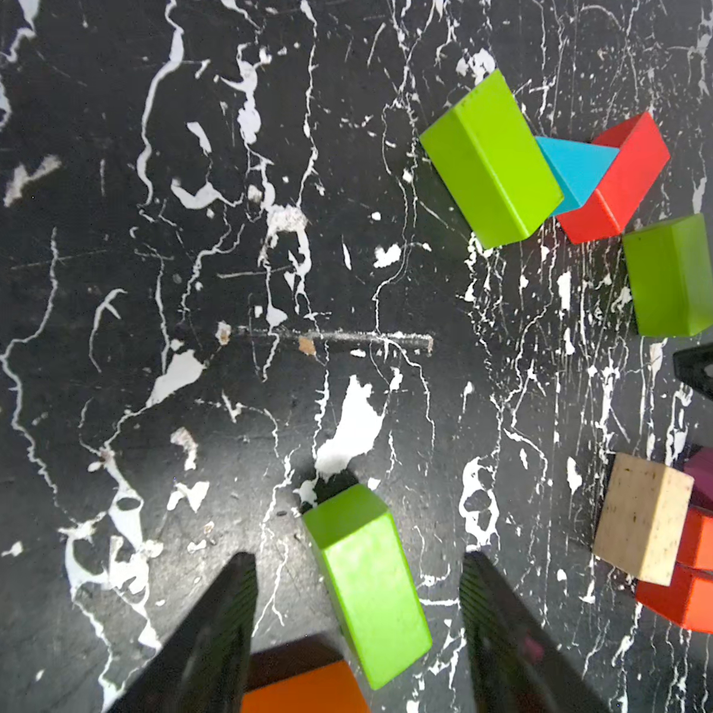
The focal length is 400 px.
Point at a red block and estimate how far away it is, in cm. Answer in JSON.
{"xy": [589, 224], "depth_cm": 20.3}
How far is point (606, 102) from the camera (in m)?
0.230
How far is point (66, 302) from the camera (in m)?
0.132
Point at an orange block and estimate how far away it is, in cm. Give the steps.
Position in the image: (700, 602)
Edge pixels: (680, 626), (698, 571)
Size in the image = √((698 - 680)² + (626 - 571)²) = 58 px
Physical size ≈ 3.1 cm
Distance = focal length · physical size / size in the image = 400 · 3.1 / 58 = 21.4 cm
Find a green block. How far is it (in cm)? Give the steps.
Position in the image: (482, 150)
Edge pixels: (458, 102), (532, 232)
Size in the image = √((532 - 458)² + (232 - 102)²) = 150 px
Physical size ≈ 5.8 cm
Distance = focal length · physical size / size in the image = 400 · 5.8 / 150 = 15.5 cm
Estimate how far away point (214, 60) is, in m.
0.147
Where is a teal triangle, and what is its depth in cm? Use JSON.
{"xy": [577, 161], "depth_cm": 18.1}
